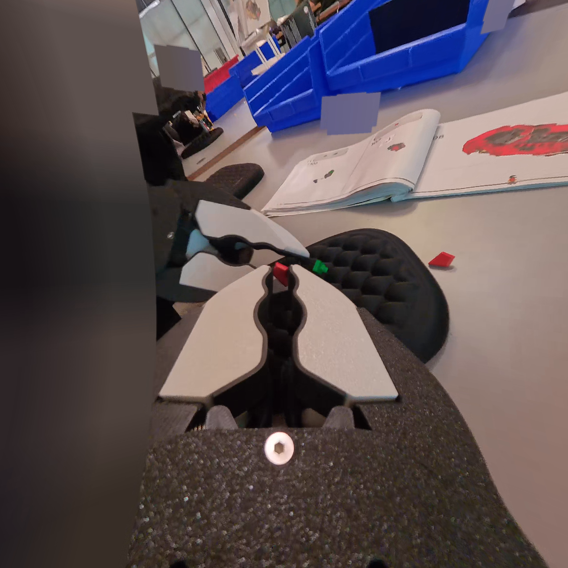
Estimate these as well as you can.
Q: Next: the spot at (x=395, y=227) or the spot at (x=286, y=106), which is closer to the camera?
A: spot at (x=395, y=227)
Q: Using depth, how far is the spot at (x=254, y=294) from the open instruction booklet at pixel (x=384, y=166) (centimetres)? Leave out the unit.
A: 21.0
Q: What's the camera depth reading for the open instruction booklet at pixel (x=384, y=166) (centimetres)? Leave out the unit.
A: 23.4
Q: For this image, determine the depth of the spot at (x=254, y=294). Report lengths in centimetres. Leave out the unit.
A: 10.2
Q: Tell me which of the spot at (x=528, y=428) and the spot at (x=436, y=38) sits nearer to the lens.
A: spot at (x=528, y=428)
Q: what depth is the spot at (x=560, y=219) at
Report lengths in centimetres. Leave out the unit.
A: 14.6
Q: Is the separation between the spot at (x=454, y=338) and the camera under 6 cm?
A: no
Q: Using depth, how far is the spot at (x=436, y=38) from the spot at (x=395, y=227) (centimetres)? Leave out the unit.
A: 28.8
